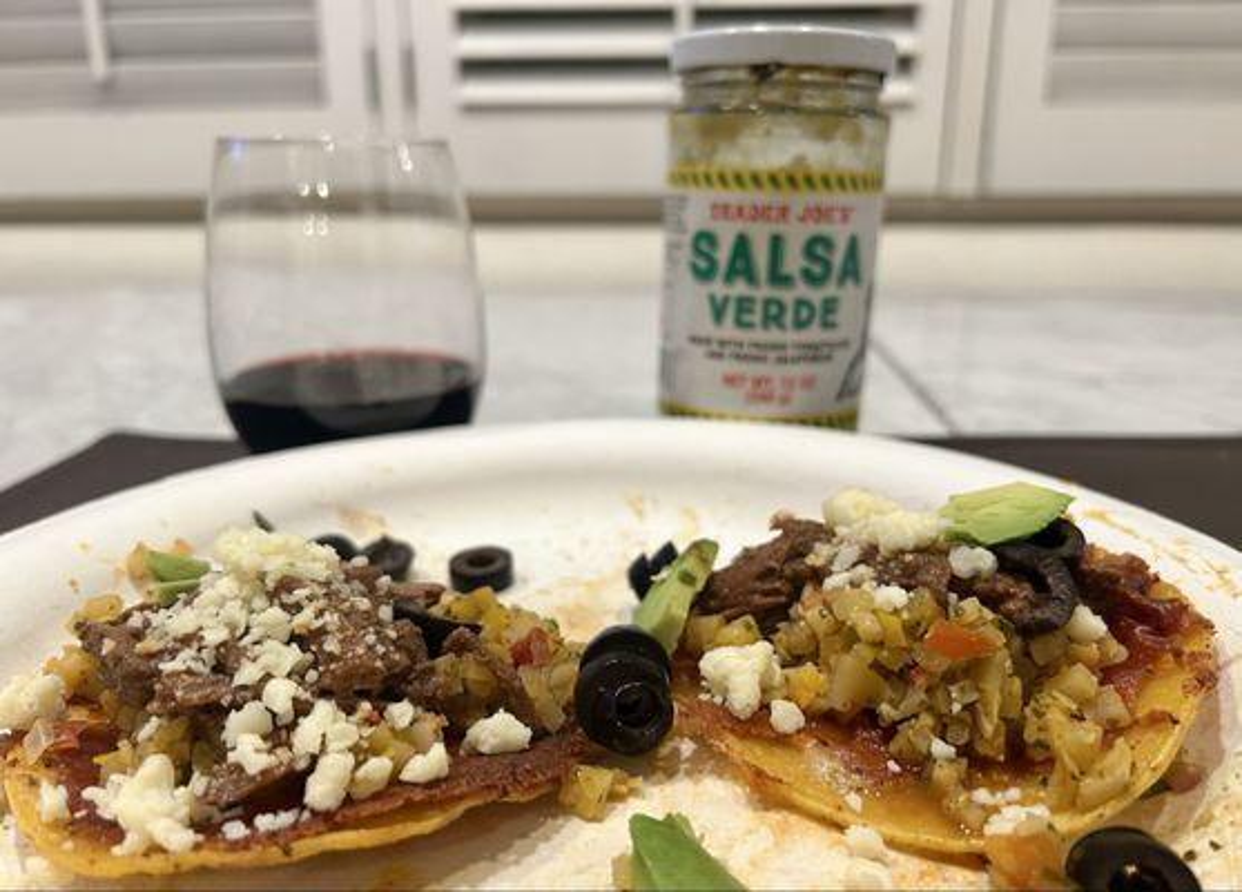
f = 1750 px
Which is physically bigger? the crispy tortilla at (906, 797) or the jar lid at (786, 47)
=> The crispy tortilla
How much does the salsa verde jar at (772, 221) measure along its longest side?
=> About 12.8 centimeters
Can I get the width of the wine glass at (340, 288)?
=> About 9.3 centimeters
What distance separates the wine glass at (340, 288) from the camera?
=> About 61.4 centimeters
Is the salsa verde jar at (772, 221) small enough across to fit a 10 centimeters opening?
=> Yes
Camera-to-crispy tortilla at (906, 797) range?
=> About 42.8 centimeters
